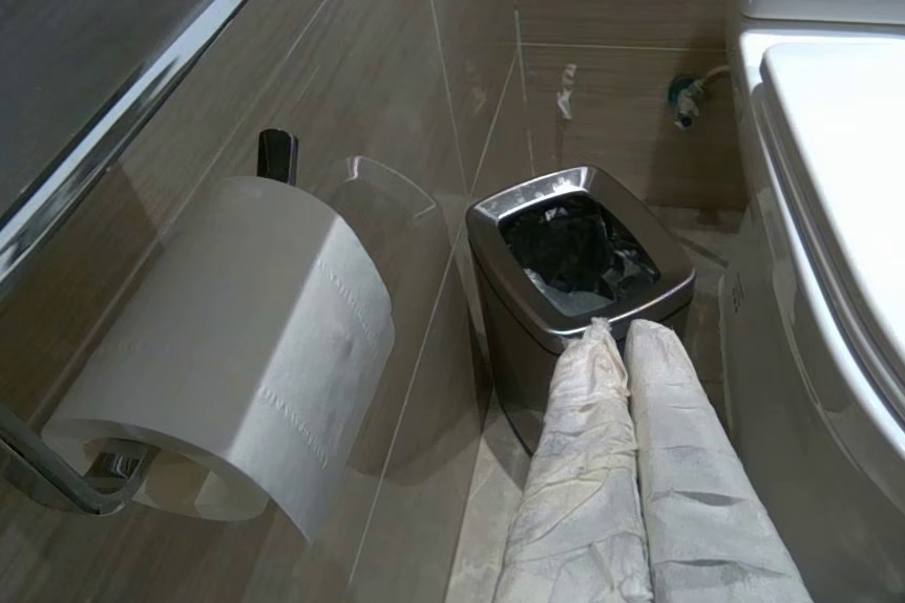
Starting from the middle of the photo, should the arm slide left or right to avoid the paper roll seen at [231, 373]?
right
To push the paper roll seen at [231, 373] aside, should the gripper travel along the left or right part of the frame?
left
